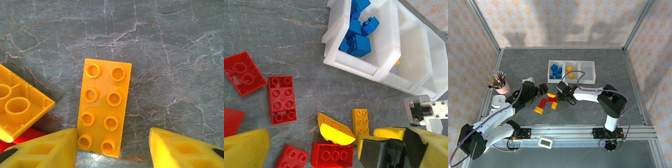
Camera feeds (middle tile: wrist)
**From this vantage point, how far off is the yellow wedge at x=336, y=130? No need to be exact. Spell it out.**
One hundred ninety-eight millimetres

